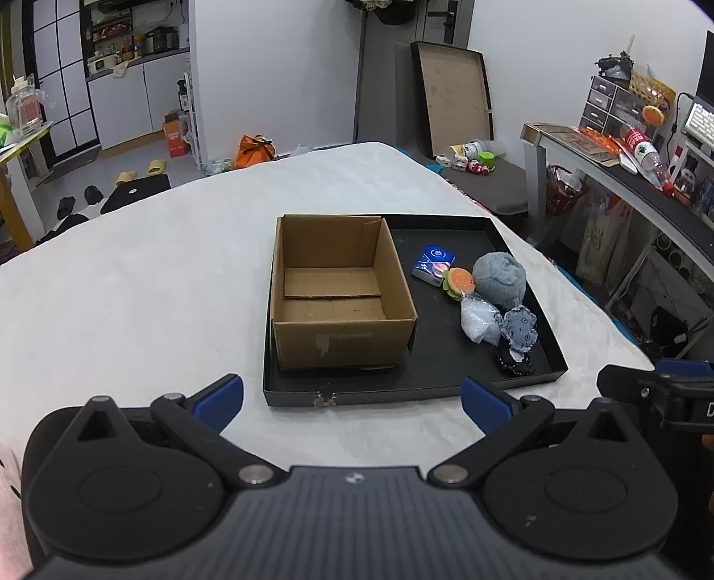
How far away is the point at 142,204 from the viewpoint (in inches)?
23.89

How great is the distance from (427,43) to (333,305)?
34.19 inches

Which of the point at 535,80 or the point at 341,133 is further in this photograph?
the point at 341,133

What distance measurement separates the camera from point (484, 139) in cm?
98.5

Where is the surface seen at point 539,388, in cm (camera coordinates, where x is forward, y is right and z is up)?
(36.2, 23.4, -11.3)

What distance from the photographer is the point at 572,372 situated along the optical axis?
37.8 centimetres

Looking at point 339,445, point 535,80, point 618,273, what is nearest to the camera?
point 339,445

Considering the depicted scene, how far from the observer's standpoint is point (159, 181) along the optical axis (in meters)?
1.11

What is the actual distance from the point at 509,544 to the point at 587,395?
439mm

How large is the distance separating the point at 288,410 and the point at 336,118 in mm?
1647

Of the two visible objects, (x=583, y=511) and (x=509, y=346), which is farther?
(x=509, y=346)

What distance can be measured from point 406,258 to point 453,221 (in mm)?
125

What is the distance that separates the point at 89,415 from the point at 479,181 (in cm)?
91.6

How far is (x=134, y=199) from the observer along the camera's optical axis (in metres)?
1.00

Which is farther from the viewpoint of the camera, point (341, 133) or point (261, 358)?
point (341, 133)

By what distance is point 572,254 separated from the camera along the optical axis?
857mm

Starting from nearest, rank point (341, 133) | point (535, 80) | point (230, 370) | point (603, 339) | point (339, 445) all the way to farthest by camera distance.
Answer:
point (339, 445) → point (230, 370) → point (603, 339) → point (535, 80) → point (341, 133)

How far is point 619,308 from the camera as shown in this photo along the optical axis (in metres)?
0.67

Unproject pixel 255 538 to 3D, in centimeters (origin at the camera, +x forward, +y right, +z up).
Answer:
(4.1, -1.5, -3.8)

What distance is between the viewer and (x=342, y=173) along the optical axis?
70.3 centimetres

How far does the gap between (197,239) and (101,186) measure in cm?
171.6

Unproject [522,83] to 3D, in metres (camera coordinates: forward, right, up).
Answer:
(0.795, 0.538, 0.684)

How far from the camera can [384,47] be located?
4.015 ft
